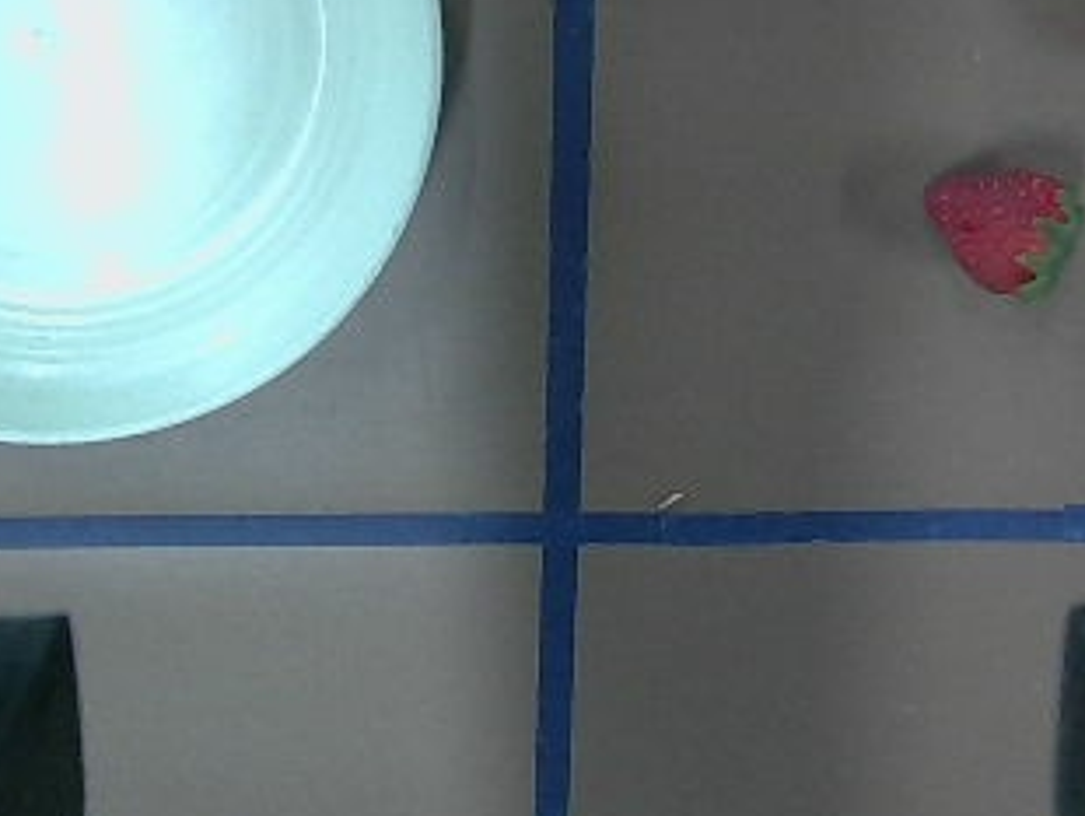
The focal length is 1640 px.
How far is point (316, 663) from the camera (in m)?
0.463
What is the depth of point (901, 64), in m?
0.405
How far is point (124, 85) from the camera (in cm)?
40.0
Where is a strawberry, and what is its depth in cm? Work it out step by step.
Pixel: (1006, 225)
Edges: (927, 187), (1065, 256)
Size in the image = sqrt((1065 - 927)**2 + (256 - 187)**2) = 154 px
Actual size ~ 3.8 cm
Depth = focal length * actual size / size in the image = 1640 * 3.8 / 154 = 40.5 cm
